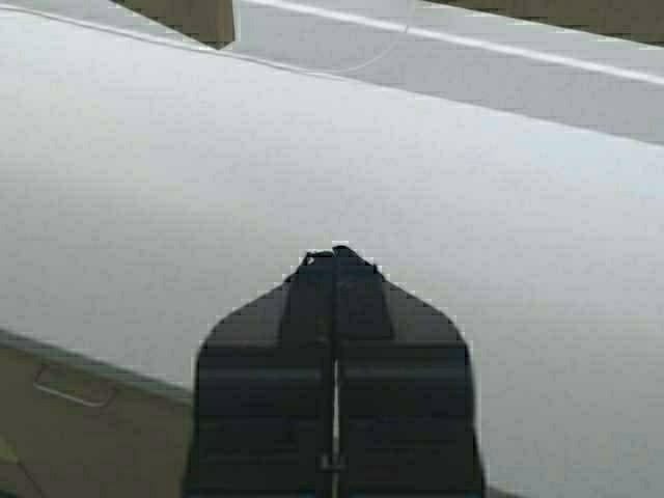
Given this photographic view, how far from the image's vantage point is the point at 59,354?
612 mm

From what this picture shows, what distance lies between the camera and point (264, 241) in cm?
71.7

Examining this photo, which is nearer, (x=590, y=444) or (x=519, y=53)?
(x=590, y=444)

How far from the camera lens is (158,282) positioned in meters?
0.667

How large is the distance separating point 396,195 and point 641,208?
11.91 inches

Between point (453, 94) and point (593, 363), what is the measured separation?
1.378ft

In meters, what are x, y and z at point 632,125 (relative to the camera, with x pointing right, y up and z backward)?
(0.346, 0.138, -0.851)

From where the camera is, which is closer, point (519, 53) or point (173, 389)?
point (173, 389)

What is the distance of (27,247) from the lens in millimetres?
682

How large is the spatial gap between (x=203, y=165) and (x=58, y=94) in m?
0.233

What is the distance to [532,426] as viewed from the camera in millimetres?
601

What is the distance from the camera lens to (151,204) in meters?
0.737

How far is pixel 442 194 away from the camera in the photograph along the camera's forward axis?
0.794 meters

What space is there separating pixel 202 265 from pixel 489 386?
31.0cm

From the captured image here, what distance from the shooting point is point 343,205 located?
0.764m

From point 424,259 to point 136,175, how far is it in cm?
34.3

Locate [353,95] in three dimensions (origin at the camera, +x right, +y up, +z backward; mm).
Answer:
(-12, 186, -906)

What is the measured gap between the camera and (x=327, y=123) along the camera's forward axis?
861 millimetres

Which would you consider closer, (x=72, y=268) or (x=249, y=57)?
(x=72, y=268)

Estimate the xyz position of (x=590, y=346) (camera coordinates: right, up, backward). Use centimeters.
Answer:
(22.9, -11.4, -66.8)

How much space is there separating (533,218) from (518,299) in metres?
0.127
